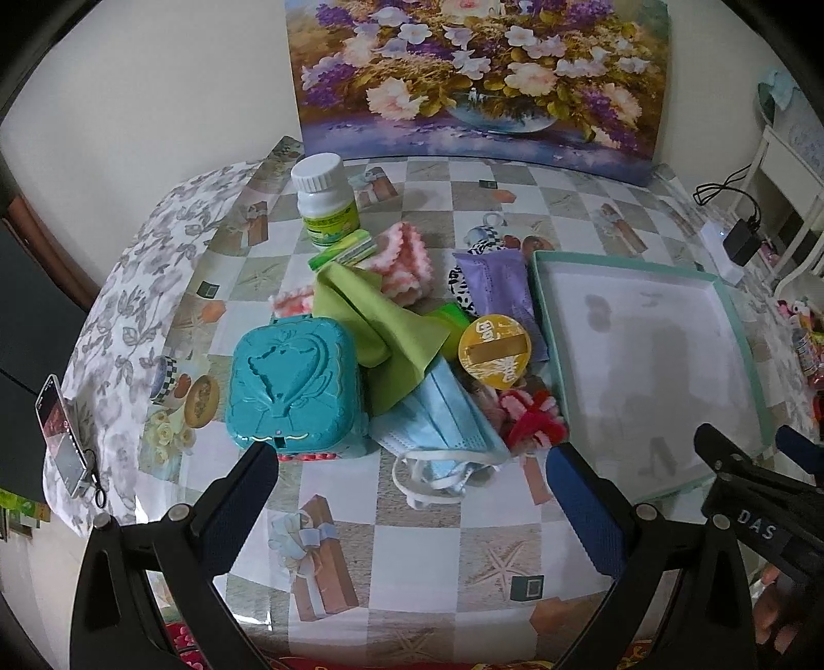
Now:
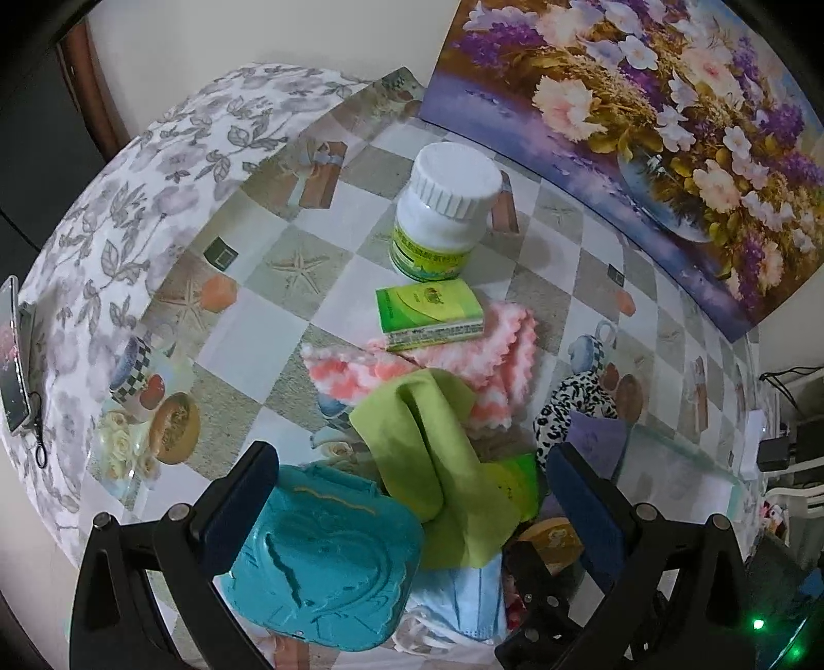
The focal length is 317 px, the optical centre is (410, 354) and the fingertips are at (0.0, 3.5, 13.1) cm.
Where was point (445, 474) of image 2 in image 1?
[376, 323]
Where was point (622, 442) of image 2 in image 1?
[522, 261]
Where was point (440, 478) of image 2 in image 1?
[373, 325]
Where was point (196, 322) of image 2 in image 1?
[204, 332]
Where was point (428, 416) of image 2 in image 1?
[344, 286]
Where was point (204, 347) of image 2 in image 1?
[212, 343]
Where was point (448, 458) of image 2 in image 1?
[372, 309]
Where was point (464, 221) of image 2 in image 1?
[333, 189]
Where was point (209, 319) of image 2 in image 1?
[211, 327]
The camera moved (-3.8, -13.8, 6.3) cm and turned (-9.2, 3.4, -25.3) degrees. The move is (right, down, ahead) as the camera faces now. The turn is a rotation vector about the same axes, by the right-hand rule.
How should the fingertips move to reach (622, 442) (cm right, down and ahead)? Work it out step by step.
In image 1: (522, 261)
Lens distortion: too large to triangulate
Estimated depth ≈ 18.5 cm
Right of the camera ≈ 15.3 cm
Down from the camera ≈ 6.3 cm
Offset = (right, down, depth) − fingertips = (15.3, 6.3, 18.5) − (0.0, 3.5, 13.1) = (15.3, 2.8, 5.4) cm
Is that point where the fingertips would close? no
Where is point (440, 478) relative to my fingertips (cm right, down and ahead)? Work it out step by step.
In image 1: (373, 325)
Lens distortion: small
With the camera's turn undone = (373, 325) rotated by (9.2, -3.4, 25.3) degrees = (381, 256)
Shift in y = 256 − 478 = -222 px
Pixels from centre = 256 − 354 = -98 px
Depth = (focal length × move down − pixels from centre × move ahead) ÷ shift = (317 × (-13.8) − (-98) × 6.3) ÷ (-222) = (-4374.6 − (-617.4)) ÷ (-222) = -3757.2 ÷ (-222) = 16.9 cm
Right of the camera ≈ 1.7 cm
Down from the camera ≈ 7.0 cm
Offset = (right, down, depth) − fingertips = (1.7, 7.0, 16.9) − (0.0, 3.5, 13.1) = (1.7, 3.5, 3.8) cm
Is that point where the fingertips would close? no
